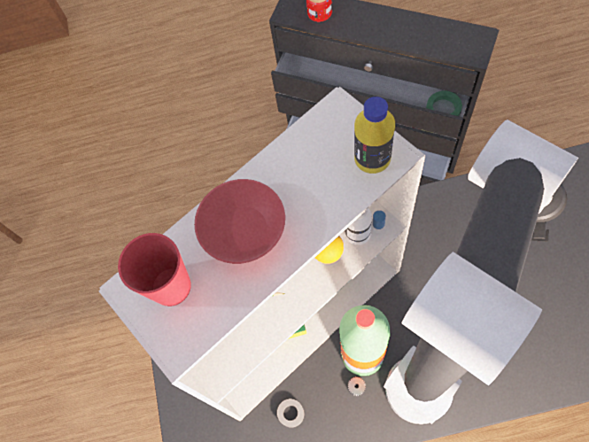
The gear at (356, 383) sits 1244 millimeters from the camera.
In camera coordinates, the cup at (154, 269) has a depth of 823 millimeters.
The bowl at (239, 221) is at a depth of 859 millimeters.
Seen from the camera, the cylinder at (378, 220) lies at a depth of 1085 millimeters.
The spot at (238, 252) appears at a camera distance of 839 millimeters.
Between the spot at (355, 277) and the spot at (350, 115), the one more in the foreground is the spot at (350, 115).
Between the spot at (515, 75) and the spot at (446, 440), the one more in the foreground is the spot at (446, 440).
